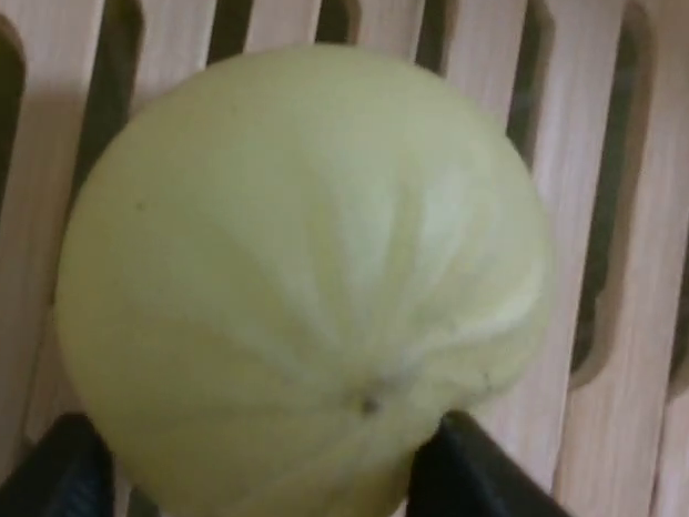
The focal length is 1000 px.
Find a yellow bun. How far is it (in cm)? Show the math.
Position in the image: (302, 289)
Endpoints: (122, 468), (465, 96)
Size in pixels = √((465 - 122)² + (468 - 96)²) = 506 px
Real size ≈ 5.5 cm
Depth = focal length · real size / size in pixels = 1000 · 5.5 / 506 = 10.9 cm
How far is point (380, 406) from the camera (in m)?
0.101
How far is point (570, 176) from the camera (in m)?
0.151
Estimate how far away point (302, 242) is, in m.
0.100
